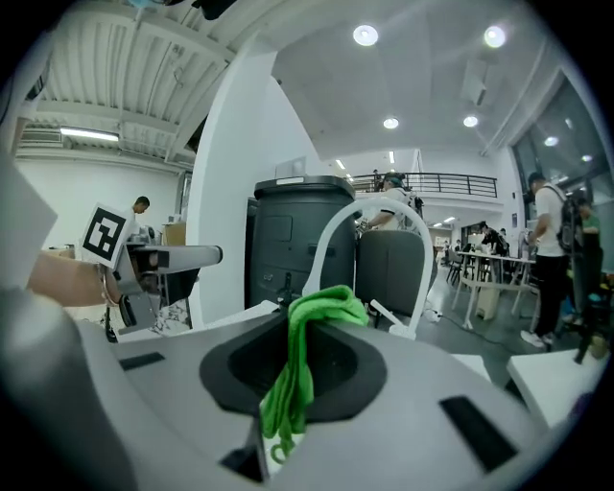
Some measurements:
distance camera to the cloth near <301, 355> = 0.1 meters
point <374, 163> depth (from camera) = 5.1 meters
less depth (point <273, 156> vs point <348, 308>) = point <348, 308>
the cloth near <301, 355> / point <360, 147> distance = 6.8 meters
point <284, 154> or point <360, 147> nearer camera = point <284, 154>
